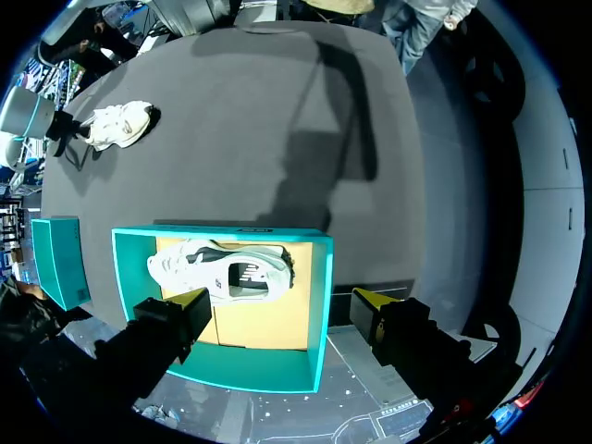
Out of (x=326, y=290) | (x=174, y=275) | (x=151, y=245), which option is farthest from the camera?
(x=151, y=245)

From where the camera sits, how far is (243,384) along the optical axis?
266 mm

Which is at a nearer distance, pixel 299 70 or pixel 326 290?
pixel 326 290

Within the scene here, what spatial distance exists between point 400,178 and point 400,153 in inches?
2.42

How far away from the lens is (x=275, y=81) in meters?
0.368

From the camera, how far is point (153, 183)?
0.374 m

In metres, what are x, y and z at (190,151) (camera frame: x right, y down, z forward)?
(-0.220, -0.155, 0.373)

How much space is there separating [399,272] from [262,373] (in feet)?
1.225

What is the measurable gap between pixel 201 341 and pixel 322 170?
19.34 inches

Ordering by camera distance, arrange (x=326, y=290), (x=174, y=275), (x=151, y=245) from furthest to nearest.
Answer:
(x=151, y=245) > (x=174, y=275) > (x=326, y=290)

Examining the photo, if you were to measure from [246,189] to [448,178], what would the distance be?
1.682 feet

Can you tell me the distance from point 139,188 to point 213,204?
0.220 meters

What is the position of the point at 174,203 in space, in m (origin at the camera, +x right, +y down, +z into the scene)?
(-0.254, -0.038, 0.377)

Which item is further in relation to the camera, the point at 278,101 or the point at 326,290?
the point at 278,101

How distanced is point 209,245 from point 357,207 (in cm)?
30.1

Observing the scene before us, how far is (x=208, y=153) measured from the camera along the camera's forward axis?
1.228ft

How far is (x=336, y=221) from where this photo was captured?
15.18 inches

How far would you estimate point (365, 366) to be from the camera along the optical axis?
0.200m

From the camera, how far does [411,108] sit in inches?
14.84

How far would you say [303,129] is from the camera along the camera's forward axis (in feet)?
1.233

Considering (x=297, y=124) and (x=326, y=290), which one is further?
(x=297, y=124)

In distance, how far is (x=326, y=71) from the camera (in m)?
0.368

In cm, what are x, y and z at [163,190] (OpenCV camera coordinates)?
(-28.8, -7.1, 37.5)
